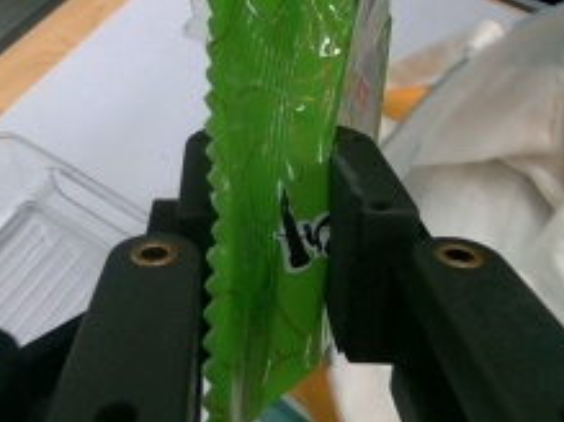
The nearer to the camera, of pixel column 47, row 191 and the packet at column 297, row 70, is the packet at column 297, row 70.
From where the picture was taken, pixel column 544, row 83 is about 41.4 cm away.
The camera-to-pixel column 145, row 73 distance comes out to 46.9 cm.
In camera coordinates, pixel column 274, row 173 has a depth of 9.4 cm.
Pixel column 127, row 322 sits 6.4 cm from the camera.
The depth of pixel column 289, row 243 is 10.0 cm.
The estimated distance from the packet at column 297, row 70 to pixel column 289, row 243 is 3.0 cm.
